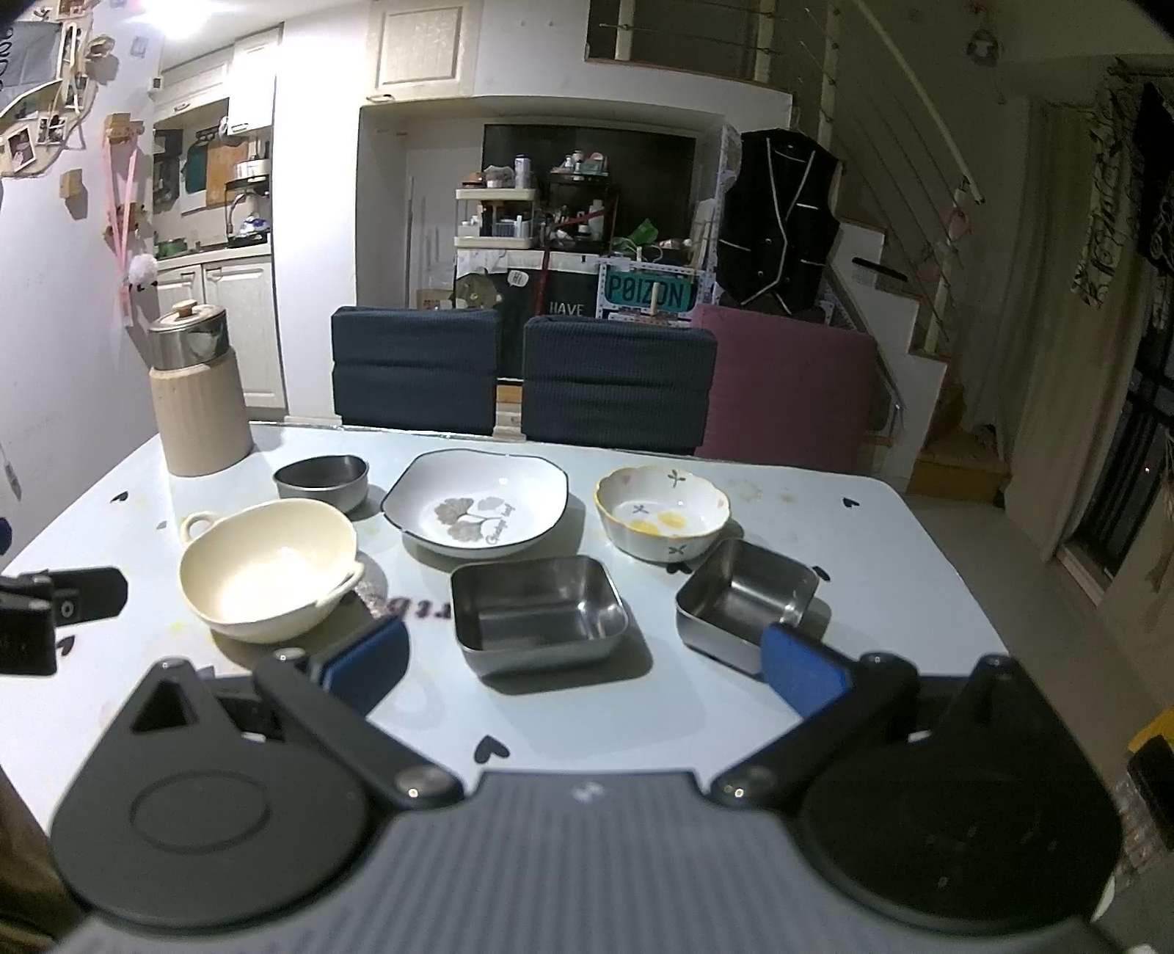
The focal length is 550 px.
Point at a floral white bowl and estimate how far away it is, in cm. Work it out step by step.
Location: (467, 505)
Opposite edges: (386, 495), (561, 514)
Size in the image = √((561 - 386)² + (514 - 495)²) = 176 px
Physical size ≈ 19.8 cm
Distance from the camera = focal length · physical size / size in the image = 550 · 19.8 / 176 = 61.9 cm
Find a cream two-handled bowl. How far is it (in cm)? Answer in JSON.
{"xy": [266, 571], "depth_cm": 49.3}
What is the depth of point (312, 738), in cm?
6.3
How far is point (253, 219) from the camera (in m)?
2.023
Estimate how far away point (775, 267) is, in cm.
193.1
